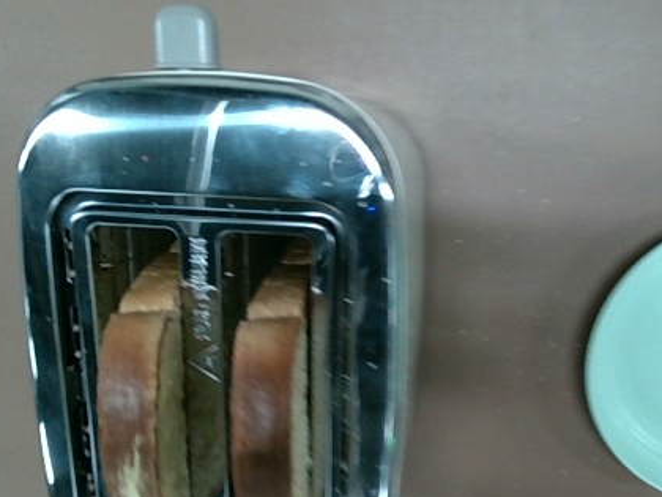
Operator: distance from camera to the spot at (89,35)?
Robot: about 41.8 cm
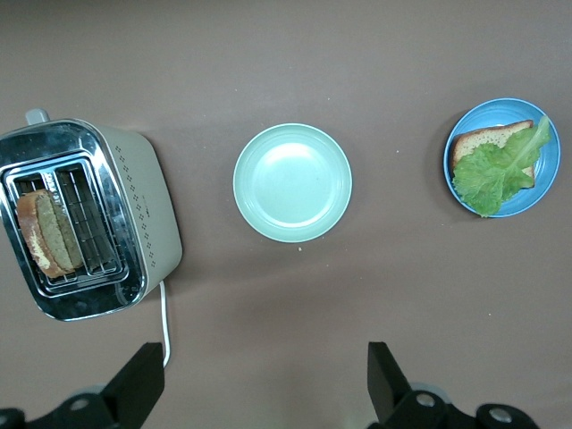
Operator: distance from camera to the spot at (416,304)?
Robot: about 64.0 cm
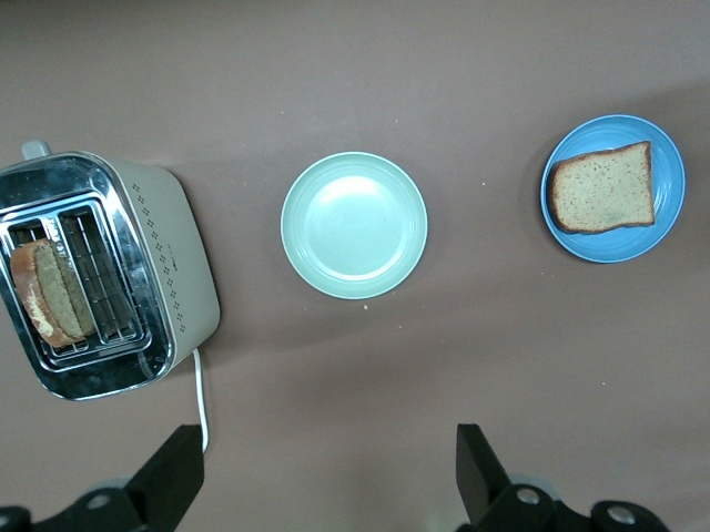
Operator: distance from camera to the spot at (131,426)?
Robot: about 64.5 cm
